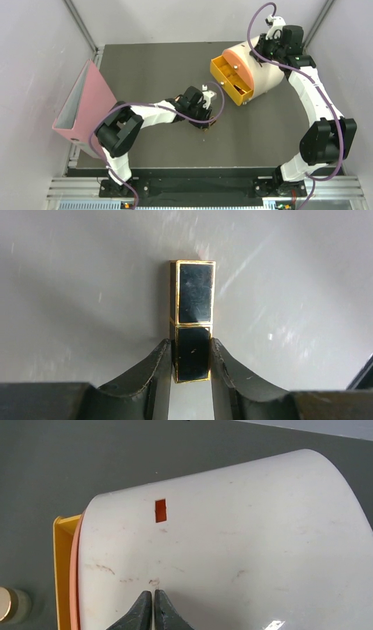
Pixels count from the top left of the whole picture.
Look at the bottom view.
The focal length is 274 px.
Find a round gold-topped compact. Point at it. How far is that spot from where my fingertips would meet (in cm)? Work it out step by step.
Where the fingertips would meet: at (153, 596), depth ≈ 14.9 cm
Round gold-topped compact: at (0, 604), depth ≈ 41.7 cm
Forward = object depth − fingertip depth = 41.7 − 14.9 = 26.8 cm
Right of the fingertips ≈ -24.3 cm
Down from the fingertips ≈ 4.9 cm
Total distance = √(forward² + right² + down²) = √(26.8² + (-24.3)² + 4.9²) = 36.5 cm
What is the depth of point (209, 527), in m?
0.159
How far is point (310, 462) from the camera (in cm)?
16.4
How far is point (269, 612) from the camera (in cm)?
13.6
